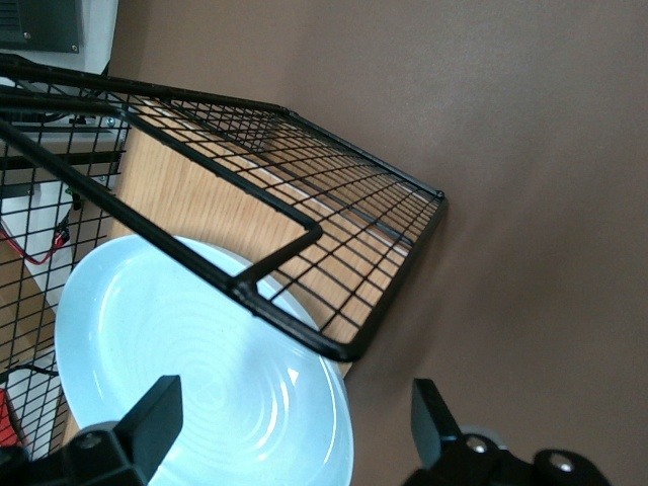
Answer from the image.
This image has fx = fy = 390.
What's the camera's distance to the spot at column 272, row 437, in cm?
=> Roughly 20.6 centimeters.
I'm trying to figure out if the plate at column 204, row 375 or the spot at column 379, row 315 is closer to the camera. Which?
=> The spot at column 379, row 315 is in front.
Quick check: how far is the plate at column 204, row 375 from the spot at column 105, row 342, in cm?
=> I'd say 7.0 centimeters.
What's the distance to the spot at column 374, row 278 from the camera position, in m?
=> 0.128 meters from the camera.
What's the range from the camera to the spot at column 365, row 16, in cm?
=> About 29.5 centimeters from the camera.
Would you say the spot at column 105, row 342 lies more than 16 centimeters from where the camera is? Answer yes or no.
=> Yes
